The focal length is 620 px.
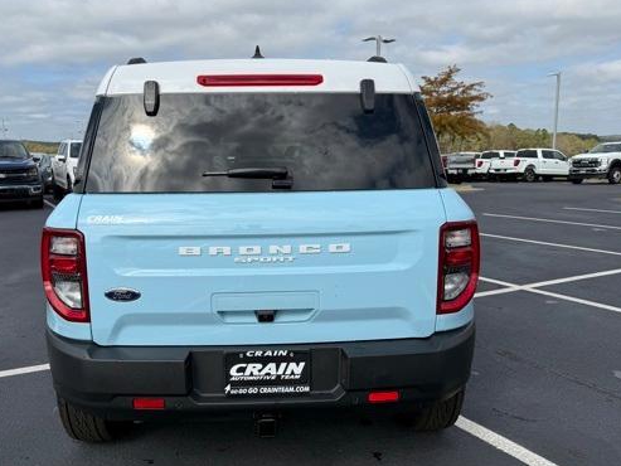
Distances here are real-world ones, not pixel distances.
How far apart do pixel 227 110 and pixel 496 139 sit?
63.2 m

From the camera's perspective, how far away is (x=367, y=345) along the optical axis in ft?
8.80

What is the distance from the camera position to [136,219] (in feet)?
8.27

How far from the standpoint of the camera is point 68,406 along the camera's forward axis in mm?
3023

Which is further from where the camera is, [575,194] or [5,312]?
[575,194]

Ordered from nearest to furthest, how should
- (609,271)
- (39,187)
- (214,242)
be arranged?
1. (214,242)
2. (609,271)
3. (39,187)

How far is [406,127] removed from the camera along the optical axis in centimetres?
294

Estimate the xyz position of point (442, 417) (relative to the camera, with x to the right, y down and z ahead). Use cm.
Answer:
(72, 100, 336)

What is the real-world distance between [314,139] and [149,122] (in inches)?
29.9

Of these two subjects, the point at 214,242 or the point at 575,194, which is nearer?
the point at 214,242

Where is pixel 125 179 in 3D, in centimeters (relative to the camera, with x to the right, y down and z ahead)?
(-83, -24, 271)

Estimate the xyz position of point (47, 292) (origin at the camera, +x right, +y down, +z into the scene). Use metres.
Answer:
(-1.17, 0.27, 2.68)

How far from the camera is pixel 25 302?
6.36 m

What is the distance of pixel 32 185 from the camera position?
53.3 feet

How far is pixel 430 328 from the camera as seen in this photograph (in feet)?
9.08

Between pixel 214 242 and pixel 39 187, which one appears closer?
pixel 214 242

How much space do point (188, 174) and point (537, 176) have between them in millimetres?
36272

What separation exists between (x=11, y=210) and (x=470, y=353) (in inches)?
645

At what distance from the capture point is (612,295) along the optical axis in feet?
23.0

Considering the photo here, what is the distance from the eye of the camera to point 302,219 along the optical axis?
8.49 ft

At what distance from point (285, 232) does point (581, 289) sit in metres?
5.77

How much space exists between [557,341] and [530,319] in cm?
69

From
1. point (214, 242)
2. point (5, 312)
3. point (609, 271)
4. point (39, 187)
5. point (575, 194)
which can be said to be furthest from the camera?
point (575, 194)
